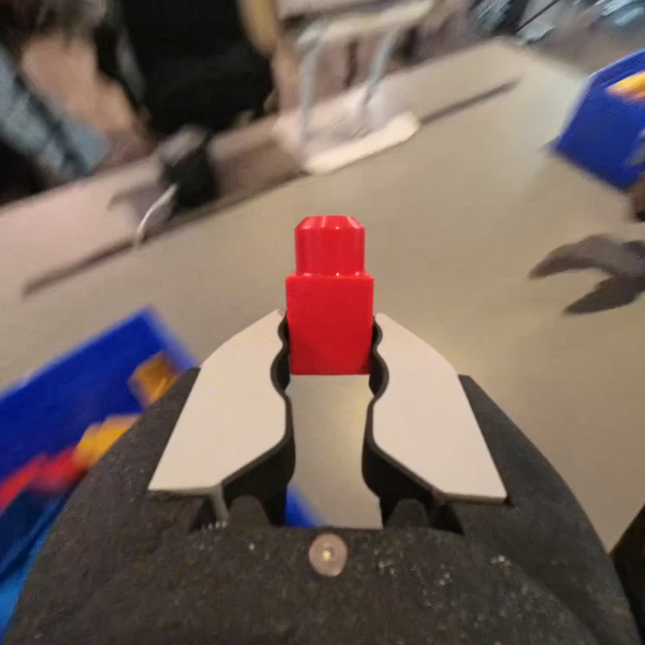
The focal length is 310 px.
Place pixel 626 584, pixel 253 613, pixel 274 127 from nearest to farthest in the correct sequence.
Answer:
pixel 253 613
pixel 626 584
pixel 274 127

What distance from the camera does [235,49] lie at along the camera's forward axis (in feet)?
3.722

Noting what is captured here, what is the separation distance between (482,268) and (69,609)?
1.550ft

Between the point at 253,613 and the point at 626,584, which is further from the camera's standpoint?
the point at 626,584

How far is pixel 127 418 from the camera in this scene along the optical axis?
0.308 meters

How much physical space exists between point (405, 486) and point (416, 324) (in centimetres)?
33.0

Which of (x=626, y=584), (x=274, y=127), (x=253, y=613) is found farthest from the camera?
(x=274, y=127)

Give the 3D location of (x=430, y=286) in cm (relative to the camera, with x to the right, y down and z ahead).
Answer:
(14.2, -4.6, 40.9)

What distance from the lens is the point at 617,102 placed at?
47.0cm

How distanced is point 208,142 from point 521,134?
0.557 m

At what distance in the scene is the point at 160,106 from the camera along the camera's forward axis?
1.154 meters

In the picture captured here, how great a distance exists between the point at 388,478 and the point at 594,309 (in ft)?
1.527

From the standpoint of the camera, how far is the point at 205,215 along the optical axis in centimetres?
47.6

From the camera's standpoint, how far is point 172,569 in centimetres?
4.6

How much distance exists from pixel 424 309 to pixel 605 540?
0.274m

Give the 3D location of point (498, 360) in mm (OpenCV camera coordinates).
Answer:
(203, 45, 353)

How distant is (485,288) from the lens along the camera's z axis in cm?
40.7

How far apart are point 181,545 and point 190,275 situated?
40.9cm

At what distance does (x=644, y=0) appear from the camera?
2902 millimetres

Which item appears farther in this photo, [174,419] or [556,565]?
[174,419]

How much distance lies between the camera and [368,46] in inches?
99.56

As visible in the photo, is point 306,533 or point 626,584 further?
point 626,584

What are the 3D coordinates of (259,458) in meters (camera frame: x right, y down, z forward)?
(-0.014, 0.030, 0.067)
